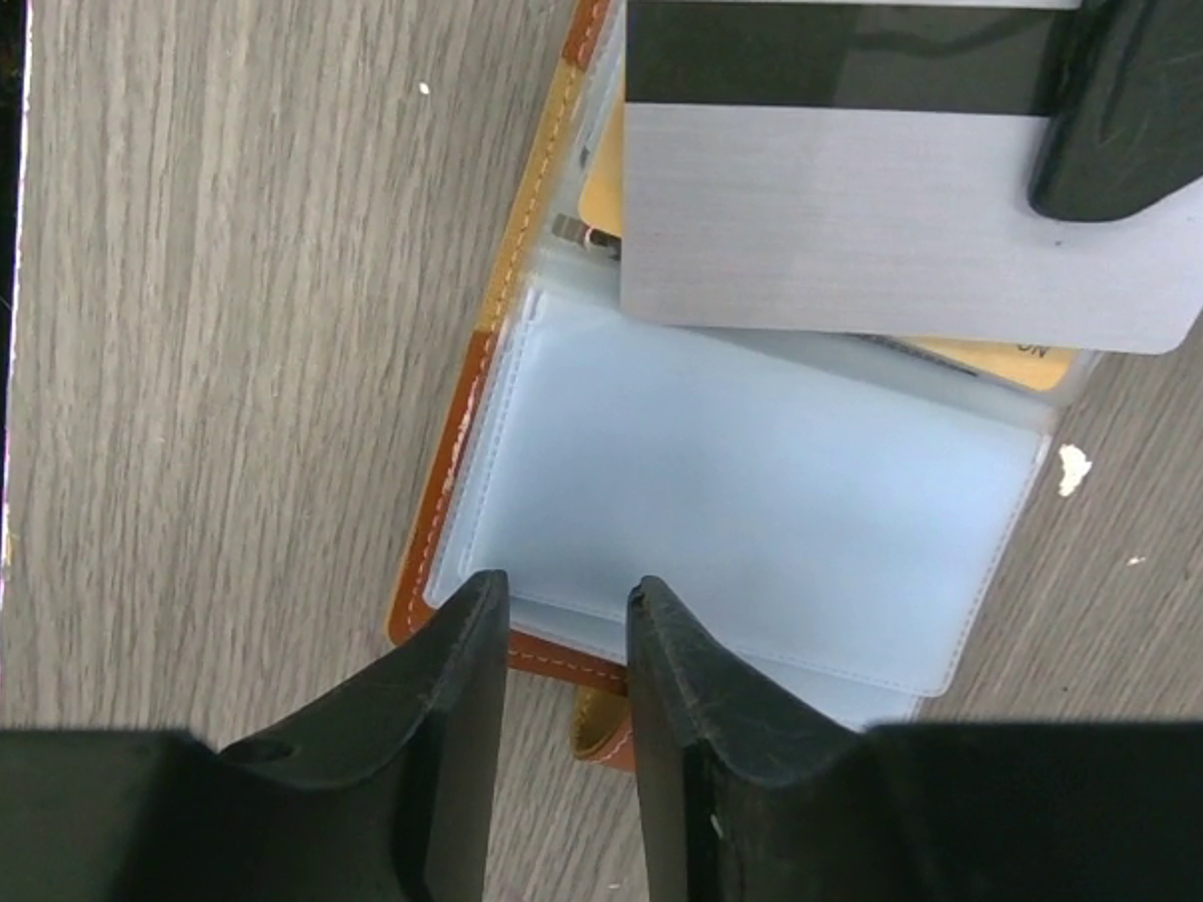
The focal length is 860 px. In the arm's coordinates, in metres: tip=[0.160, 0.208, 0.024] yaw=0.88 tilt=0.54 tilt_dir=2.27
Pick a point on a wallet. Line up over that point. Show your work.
Wallet: pixel (791, 468)
Where the gripper would land: (560, 588)
Offset right in the picture ≈ 0.039 m
Offset up in the picture ≈ 0.020 m
Picture right, in the arm's axes = (cos(yaw), sin(yaw)) = (cos(0.88), sin(0.88)) = (0.637, 0.771)
Picture up, in the arm's axes = (-sin(yaw), cos(yaw)) = (-0.771, 0.637)
Move = offset right · picture right + offset up · picture up = 0.039 · (0.637, 0.771) + 0.020 · (-0.771, 0.637) = (0.009, 0.043) m
Goal = tip + move = (0.160, 0.208) + (0.009, 0.043) = (0.169, 0.251) m
Length of the move = √(0.009² + 0.043²) = 0.044 m
Already lined up (within 0.02 m)? 0.044 ≥ 0.02, so no
